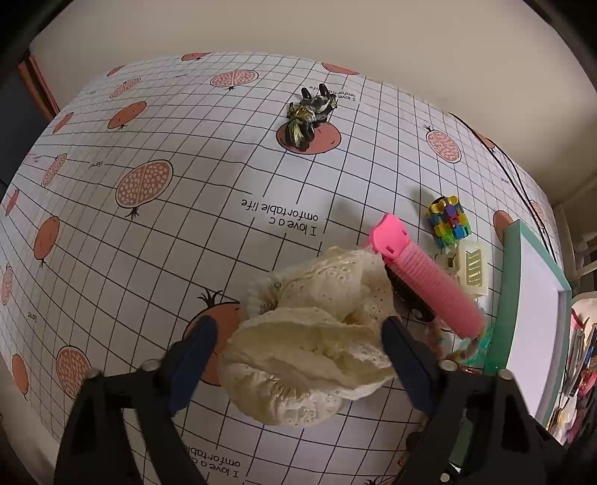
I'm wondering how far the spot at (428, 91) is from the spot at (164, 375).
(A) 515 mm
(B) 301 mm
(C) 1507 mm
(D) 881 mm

(A)

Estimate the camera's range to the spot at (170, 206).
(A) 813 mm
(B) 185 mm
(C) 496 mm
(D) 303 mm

(B)

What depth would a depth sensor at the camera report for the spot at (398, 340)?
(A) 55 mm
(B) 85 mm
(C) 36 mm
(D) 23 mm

(B)

